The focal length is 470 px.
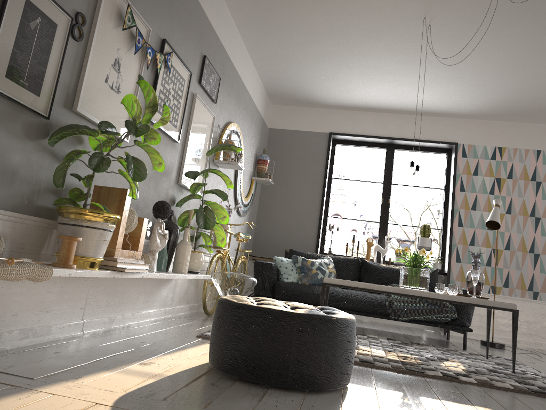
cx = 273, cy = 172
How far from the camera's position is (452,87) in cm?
583

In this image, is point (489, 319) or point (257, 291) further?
point (257, 291)

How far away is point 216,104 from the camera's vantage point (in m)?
4.70

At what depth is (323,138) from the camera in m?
7.09

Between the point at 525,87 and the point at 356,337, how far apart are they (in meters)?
3.58

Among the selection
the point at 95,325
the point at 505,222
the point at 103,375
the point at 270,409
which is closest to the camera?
the point at 270,409

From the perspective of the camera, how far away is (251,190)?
6.43 metres

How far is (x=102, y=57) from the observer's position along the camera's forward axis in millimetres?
2614

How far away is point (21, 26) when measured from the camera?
200 cm

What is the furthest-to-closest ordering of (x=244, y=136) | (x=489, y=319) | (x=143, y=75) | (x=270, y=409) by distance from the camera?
1. (x=244, y=136)
2. (x=489, y=319)
3. (x=143, y=75)
4. (x=270, y=409)

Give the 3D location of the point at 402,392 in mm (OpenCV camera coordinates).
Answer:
(647, 1095, 2352)

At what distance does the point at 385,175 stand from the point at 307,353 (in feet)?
17.1

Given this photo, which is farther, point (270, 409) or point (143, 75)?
point (143, 75)

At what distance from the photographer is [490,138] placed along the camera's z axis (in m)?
6.68

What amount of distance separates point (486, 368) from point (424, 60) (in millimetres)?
3237

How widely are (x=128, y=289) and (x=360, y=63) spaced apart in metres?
3.70

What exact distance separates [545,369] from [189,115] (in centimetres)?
375

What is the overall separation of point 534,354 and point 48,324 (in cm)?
505

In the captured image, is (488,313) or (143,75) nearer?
(143,75)

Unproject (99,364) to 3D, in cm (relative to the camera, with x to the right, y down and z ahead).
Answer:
(-76, 84, 207)

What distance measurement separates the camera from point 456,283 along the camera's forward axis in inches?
249

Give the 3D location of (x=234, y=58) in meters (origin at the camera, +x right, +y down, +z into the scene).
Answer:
(-0.42, -1.25, 5.15)

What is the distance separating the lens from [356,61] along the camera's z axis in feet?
18.1
